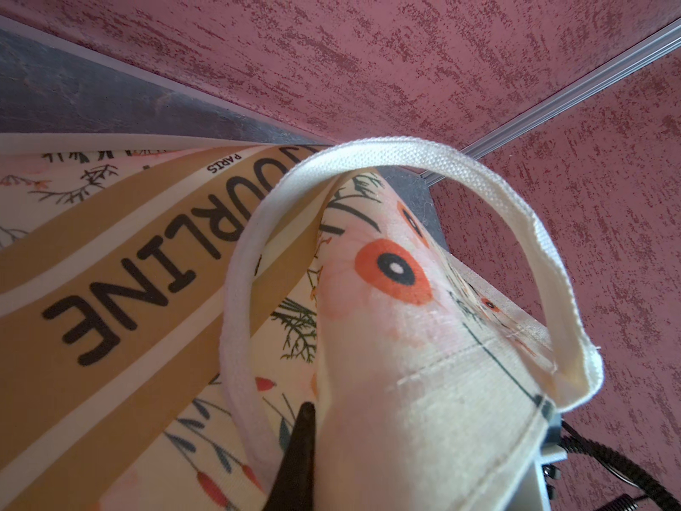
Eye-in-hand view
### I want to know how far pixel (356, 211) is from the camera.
0.132 m

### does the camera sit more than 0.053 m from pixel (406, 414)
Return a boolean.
true

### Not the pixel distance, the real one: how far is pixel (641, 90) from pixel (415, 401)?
0.848 m

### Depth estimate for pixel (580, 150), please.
0.661 m

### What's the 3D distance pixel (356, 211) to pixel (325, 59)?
0.353 m

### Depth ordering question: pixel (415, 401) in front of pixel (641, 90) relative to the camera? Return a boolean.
true

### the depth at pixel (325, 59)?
0.394 m

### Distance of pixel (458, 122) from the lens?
0.647 m

